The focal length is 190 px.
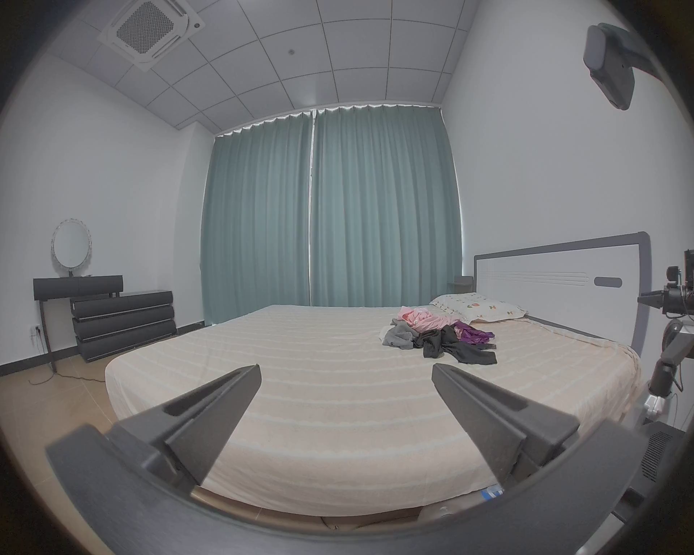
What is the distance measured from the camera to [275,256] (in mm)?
2079

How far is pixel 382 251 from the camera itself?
76.81 inches

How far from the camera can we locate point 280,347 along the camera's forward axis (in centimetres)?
74.1

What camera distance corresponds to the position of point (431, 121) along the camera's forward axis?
5.971 ft

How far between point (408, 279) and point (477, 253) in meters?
0.74

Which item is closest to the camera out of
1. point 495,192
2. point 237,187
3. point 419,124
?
point 495,192

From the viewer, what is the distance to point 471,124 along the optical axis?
1.28m

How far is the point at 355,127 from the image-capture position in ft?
6.33

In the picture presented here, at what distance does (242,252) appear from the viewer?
213.0cm

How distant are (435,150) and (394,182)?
0.70 metres

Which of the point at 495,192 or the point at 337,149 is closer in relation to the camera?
the point at 495,192

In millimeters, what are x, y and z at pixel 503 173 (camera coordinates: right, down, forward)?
(1184, -786, 1035)

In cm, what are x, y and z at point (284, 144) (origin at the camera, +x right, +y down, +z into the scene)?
(-79.4, -170.4, 202.7)

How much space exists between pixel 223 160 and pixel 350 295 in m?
2.63

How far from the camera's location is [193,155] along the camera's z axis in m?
1.83

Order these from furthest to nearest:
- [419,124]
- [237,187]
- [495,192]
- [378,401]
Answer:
1. [237,187]
2. [419,124]
3. [495,192]
4. [378,401]

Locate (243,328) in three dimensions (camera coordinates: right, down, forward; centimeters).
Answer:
(-60.0, 29.7, 98.6)

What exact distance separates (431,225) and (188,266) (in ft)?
9.95

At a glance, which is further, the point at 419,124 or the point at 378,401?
the point at 419,124

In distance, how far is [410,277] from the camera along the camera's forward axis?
1.94 m

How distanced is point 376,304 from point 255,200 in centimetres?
191.2

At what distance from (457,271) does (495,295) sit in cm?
71.1

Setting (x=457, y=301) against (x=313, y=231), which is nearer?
(x=457, y=301)
